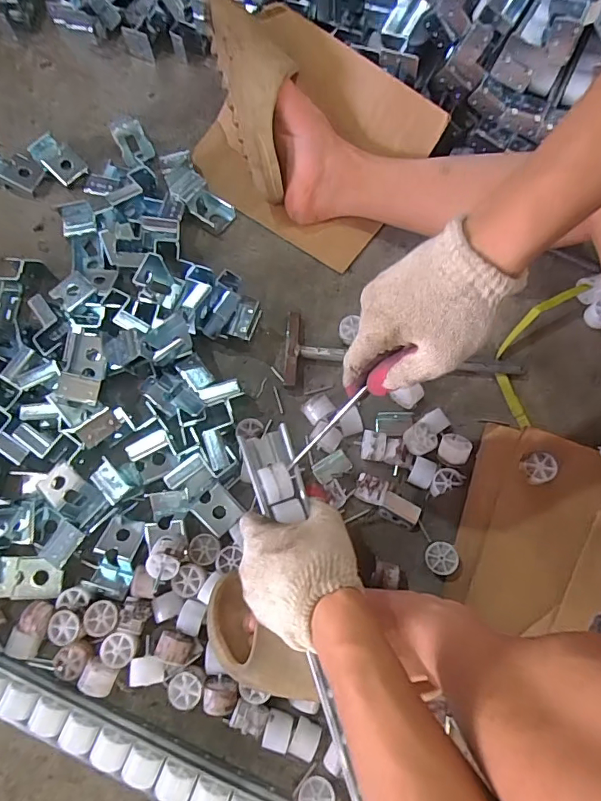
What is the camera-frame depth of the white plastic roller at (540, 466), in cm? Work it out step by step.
Edge pixels: (523, 467), (558, 467)
True size parallel to the image plane: about 4.1 cm
Apparent size = 558 - 523 = 35 px
Focal length: about 470 px
Depth = focal length * true size / apparent size = 470 * 4.1 / 35 = 55.1 cm
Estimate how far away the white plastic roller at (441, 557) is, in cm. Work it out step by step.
Edge pixels: (441, 541), (441, 577)
True size parallel to the image plane: about 4.0 cm
Apparent size = 577 - 541 = 36 px
Depth = focal length * true size / apparent size = 470 * 4.0 / 36 = 52.2 cm
